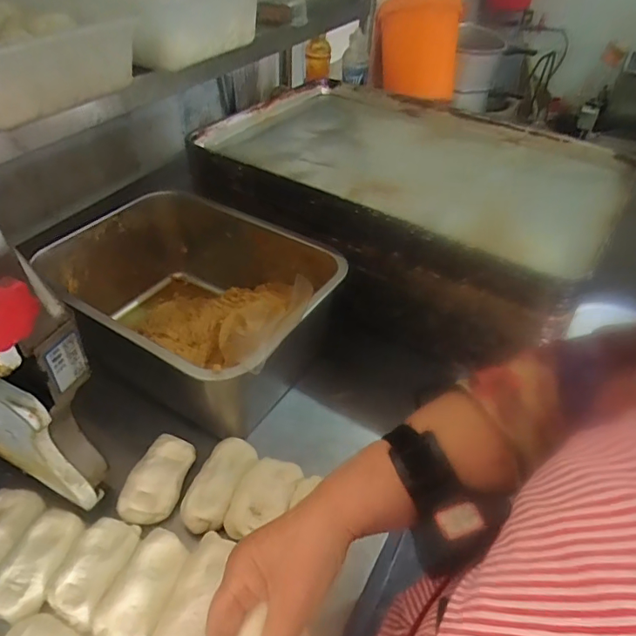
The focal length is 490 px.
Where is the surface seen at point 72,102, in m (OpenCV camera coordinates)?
(-0.281, -0.247, 0.558)

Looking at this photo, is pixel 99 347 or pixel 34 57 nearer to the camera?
pixel 34 57

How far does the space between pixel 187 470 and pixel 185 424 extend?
0.08 m

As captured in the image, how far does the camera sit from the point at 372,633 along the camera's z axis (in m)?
0.96

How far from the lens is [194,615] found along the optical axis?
0.42 meters

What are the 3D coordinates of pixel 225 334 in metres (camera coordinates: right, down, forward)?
(-0.107, 0.019, 0.564)

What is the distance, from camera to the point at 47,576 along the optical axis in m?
0.45

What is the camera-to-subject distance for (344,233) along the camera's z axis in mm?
640

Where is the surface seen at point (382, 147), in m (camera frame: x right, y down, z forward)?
(0.113, -0.301, 0.862)

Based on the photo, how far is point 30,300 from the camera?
30.6 cm

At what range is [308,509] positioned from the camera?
34.3cm

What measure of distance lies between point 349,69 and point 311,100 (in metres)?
0.38

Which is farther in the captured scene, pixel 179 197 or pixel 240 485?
pixel 179 197

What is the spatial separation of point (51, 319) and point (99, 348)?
260mm

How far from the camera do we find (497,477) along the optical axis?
1.136ft

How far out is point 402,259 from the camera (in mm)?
635

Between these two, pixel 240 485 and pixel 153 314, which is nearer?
pixel 240 485

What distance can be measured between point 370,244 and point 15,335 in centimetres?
42.7

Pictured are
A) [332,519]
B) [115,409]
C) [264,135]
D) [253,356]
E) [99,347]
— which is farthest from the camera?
[264,135]

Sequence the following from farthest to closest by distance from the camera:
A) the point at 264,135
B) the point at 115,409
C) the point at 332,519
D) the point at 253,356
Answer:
the point at 264,135
the point at 115,409
the point at 253,356
the point at 332,519

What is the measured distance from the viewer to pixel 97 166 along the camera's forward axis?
99.1cm

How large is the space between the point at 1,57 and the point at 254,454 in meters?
0.48

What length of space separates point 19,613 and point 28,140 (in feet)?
1.61
